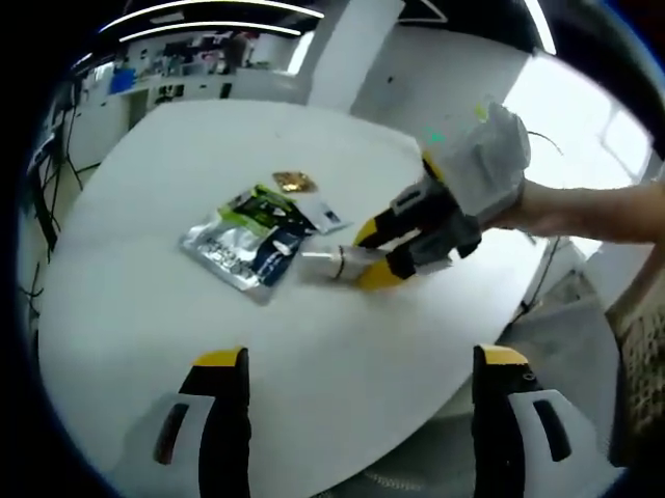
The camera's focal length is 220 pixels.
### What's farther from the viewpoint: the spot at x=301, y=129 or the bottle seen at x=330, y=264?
The spot at x=301, y=129 is the farther one.

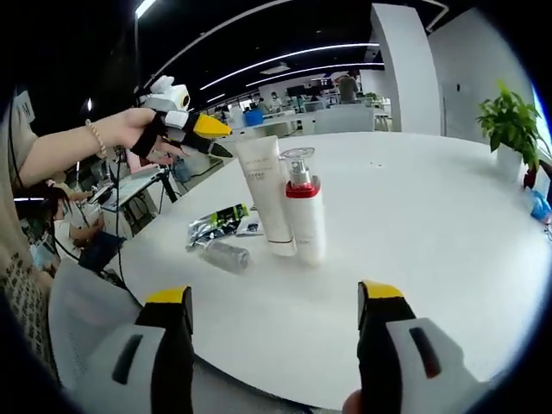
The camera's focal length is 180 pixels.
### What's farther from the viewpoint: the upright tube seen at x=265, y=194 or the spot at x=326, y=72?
The spot at x=326, y=72 is the farther one.

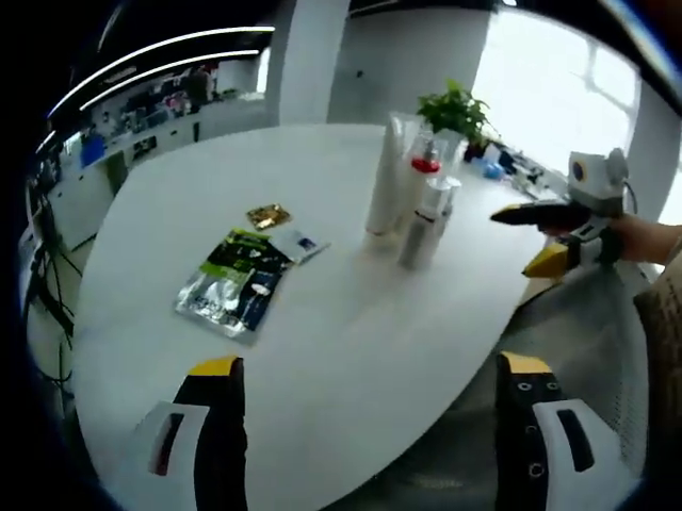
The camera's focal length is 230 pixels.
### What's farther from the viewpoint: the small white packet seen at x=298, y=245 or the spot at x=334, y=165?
The spot at x=334, y=165 is the farther one.

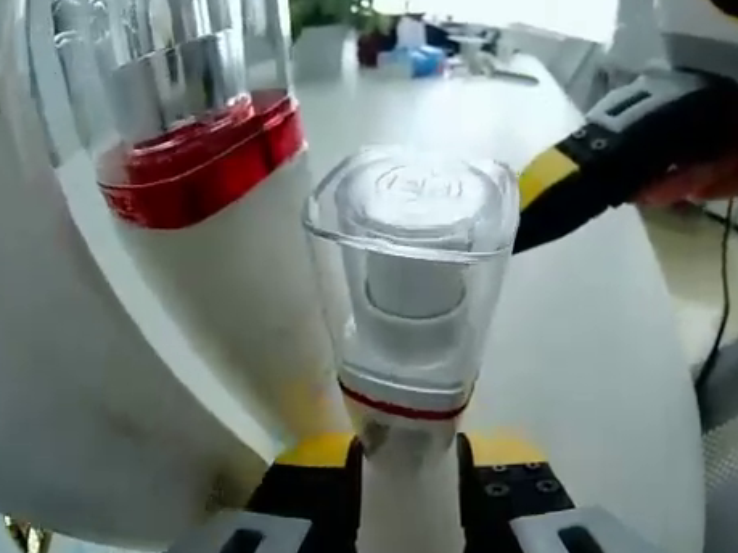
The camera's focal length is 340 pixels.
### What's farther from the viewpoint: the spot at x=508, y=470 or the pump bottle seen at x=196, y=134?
The spot at x=508, y=470 is the farther one.

